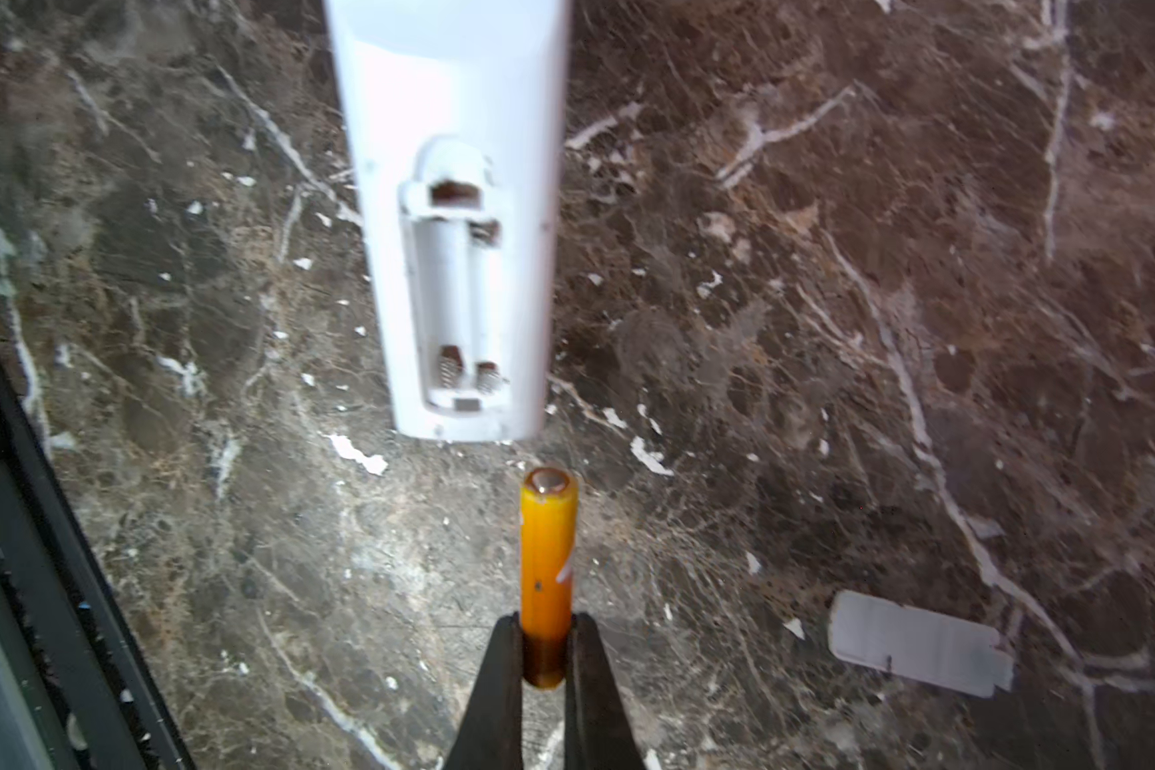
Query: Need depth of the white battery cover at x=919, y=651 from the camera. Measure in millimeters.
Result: 176 mm
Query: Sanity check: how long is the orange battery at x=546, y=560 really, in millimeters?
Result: 43 mm
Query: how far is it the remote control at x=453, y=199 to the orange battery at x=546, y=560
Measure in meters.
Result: 0.075 m
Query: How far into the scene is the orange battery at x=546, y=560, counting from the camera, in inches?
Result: 3.1 in
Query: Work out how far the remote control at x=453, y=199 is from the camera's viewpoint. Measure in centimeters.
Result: 10.2 cm
